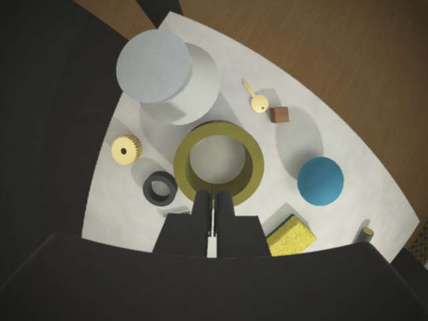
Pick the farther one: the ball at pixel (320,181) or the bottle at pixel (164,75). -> ball
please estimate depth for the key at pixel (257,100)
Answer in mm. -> 226
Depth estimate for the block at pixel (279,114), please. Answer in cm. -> 21.6
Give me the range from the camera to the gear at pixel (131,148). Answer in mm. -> 222
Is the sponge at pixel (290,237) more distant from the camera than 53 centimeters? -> no
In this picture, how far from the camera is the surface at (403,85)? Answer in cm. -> 85.3
